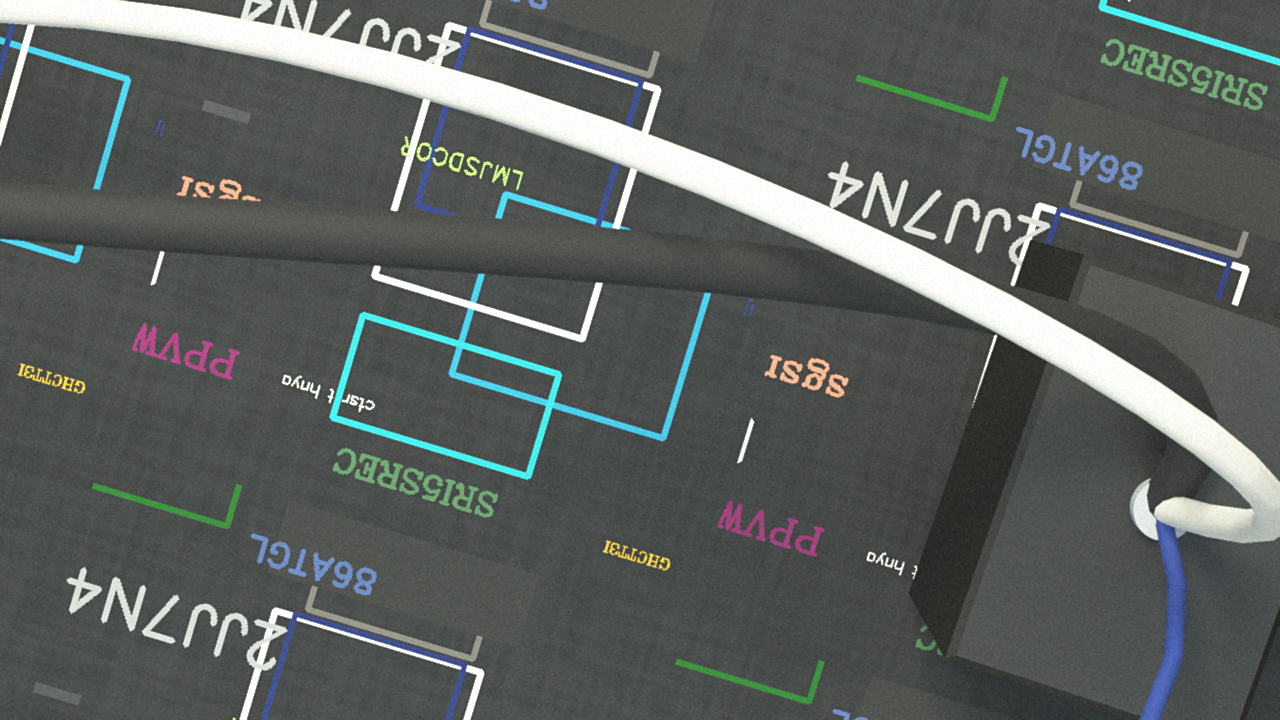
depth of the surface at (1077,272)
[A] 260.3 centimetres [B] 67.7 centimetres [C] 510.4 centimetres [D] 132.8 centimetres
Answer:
[B]
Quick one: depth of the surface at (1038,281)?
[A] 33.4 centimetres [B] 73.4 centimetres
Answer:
[B]
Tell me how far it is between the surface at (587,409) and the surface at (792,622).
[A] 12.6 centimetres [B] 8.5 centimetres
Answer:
[B]
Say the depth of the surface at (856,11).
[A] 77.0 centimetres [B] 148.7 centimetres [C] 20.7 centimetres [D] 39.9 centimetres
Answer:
[A]
